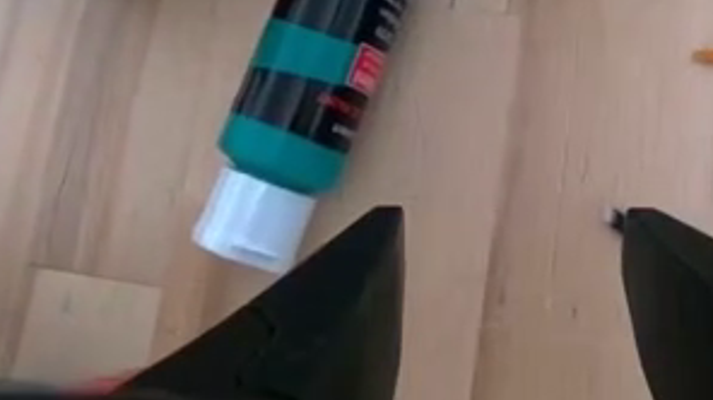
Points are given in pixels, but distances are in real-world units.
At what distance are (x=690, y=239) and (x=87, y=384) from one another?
196 mm

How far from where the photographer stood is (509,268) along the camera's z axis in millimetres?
210

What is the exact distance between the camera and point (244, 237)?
0.200 meters

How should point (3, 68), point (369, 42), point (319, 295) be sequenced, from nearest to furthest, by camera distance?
point (319, 295) < point (369, 42) < point (3, 68)

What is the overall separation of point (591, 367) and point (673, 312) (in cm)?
12.4

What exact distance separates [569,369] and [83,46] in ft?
0.574

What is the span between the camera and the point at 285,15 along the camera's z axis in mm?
198

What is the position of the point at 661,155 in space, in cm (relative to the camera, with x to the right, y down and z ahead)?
(8.2, -1.2, 20.1)

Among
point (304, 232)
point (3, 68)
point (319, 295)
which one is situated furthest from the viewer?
point (3, 68)

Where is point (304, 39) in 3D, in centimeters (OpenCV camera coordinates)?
(-1.3, -4.0, 19.5)

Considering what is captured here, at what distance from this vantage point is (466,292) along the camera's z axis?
0.698 feet

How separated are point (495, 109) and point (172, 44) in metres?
0.101

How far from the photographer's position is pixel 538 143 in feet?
0.691

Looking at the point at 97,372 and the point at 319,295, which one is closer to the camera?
the point at 319,295

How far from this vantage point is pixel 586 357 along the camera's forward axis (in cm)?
20.3

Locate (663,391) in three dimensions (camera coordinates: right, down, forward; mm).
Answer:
(36, 22, 91)

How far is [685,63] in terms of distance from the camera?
201mm

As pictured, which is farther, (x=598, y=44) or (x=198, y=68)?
(x=198, y=68)

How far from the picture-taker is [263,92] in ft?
0.649

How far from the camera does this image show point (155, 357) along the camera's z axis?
9.28 inches

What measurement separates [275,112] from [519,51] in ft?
0.231

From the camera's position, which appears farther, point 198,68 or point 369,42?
point 198,68

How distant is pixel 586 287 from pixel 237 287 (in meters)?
0.098
